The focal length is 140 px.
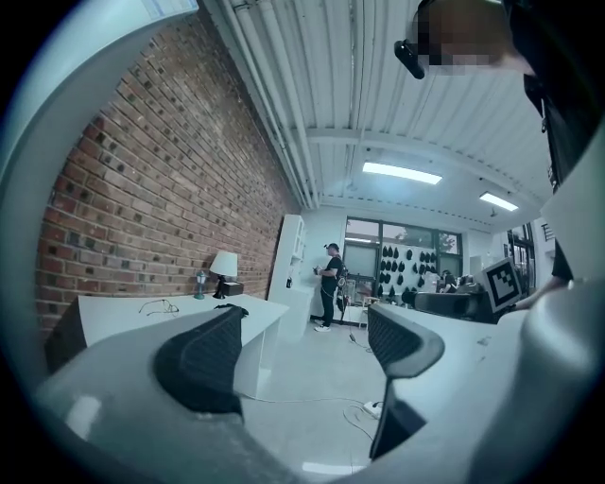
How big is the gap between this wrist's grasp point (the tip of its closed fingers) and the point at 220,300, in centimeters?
110.6

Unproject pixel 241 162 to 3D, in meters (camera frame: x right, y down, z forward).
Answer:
(-0.590, -0.698, 1.187)

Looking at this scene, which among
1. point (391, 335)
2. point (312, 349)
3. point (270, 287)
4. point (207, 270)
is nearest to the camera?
point (391, 335)

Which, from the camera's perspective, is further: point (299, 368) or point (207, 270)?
point (299, 368)

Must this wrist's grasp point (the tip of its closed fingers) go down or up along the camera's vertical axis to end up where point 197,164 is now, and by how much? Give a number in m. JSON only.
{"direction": "up", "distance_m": 0.526}

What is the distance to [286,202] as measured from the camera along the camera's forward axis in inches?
99.69

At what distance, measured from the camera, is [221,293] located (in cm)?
96.9

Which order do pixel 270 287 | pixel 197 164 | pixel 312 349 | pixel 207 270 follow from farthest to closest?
pixel 270 287 > pixel 312 349 > pixel 207 270 > pixel 197 164

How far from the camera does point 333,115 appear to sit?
1483mm

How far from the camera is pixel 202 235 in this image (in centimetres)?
91.1

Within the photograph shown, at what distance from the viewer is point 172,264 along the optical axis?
0.68 meters

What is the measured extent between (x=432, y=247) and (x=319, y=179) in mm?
3469

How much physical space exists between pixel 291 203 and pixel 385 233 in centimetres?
246.7

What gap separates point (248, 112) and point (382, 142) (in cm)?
158.0

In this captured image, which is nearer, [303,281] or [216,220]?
[216,220]

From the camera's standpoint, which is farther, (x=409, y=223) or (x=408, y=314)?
(x=409, y=223)

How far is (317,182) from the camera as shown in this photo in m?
2.90

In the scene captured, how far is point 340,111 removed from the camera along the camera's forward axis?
139.1cm

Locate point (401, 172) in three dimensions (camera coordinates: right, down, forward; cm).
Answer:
(131.2, -86.9, 162.6)

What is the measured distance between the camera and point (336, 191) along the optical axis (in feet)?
10.53

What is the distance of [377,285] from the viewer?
3.10 metres

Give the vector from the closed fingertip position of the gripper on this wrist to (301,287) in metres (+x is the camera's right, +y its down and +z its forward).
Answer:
(-0.069, 0.863, 2.340)

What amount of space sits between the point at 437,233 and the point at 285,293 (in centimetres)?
421.3

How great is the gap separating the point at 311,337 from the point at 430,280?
2.73m

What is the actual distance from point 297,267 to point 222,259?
1.89 metres

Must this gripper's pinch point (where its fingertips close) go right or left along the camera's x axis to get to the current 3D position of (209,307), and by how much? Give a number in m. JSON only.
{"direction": "left", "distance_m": 0.591}

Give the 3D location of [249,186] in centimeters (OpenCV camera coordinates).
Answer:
(-57.4, -51.6, 138.0)
